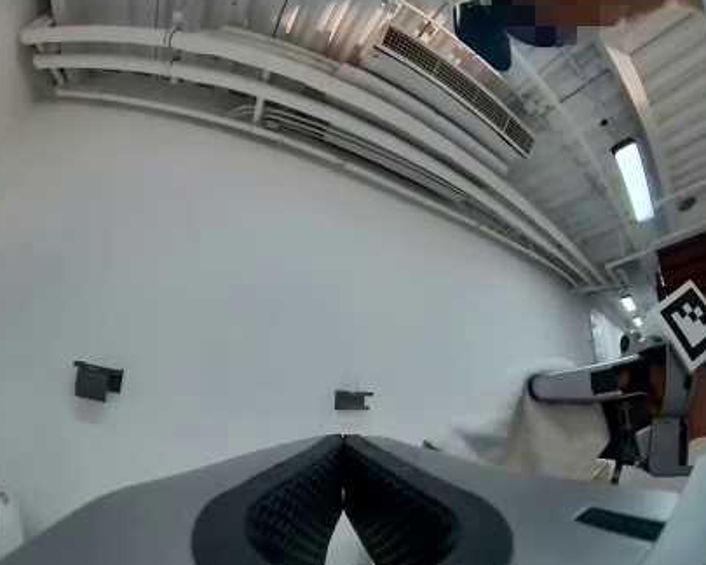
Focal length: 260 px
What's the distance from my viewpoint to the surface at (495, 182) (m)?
2.05 m
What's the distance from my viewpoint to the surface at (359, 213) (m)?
1.92 m
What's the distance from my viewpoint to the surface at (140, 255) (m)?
1.11 m
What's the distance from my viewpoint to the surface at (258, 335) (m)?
1.28 m
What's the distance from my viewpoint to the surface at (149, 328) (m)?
1.03 m
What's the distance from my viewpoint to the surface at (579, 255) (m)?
2.94 m
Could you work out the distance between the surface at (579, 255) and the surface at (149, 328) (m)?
4.48 m
